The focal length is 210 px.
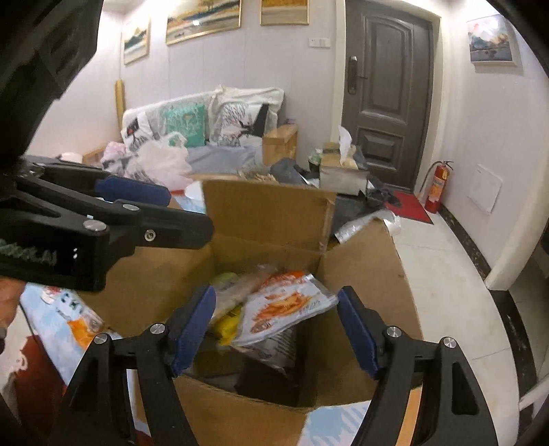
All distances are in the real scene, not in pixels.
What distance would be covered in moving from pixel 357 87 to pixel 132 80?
7.679 feet

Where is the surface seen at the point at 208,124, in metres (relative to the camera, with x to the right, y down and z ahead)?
(-0.549, -0.932, 1.567)

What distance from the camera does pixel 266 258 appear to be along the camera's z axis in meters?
0.23

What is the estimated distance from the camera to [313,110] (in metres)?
1.50

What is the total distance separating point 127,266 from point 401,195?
2226 millimetres

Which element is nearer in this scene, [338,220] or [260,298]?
[260,298]

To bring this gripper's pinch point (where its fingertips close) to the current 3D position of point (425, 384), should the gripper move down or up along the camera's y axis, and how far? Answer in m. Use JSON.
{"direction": "down", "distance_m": 0.024}

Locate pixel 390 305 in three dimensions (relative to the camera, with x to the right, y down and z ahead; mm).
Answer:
(74, 45, 113)

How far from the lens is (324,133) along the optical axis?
5.258 feet

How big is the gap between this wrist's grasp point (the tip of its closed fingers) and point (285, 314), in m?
0.02

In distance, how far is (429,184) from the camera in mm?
1548

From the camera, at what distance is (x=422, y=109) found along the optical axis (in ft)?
4.55

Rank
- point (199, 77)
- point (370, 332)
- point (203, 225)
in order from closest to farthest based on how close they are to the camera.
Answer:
point (370, 332) → point (203, 225) → point (199, 77)

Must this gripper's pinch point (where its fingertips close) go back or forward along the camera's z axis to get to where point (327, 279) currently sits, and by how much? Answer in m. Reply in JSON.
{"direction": "forward", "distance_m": 0.055}

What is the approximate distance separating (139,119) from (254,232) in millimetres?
2225

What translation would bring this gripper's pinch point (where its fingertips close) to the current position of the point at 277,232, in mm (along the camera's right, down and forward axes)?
(3, -38, 84)

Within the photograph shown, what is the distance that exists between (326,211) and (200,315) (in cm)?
14.2

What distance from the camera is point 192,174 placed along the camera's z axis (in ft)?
2.23

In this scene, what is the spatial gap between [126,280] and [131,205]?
3.67 inches

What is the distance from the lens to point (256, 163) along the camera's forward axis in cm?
117.8

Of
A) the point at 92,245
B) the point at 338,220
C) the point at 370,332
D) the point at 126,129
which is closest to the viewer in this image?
the point at 92,245

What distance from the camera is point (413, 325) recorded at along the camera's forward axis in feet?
0.30

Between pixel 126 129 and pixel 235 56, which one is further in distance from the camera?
pixel 126 129

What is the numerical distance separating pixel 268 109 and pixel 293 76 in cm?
38.5

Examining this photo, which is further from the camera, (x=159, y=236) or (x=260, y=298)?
(x=260, y=298)

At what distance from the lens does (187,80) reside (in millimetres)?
1467

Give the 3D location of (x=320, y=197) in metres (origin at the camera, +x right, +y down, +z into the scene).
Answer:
(0.042, -0.033, 0.183)
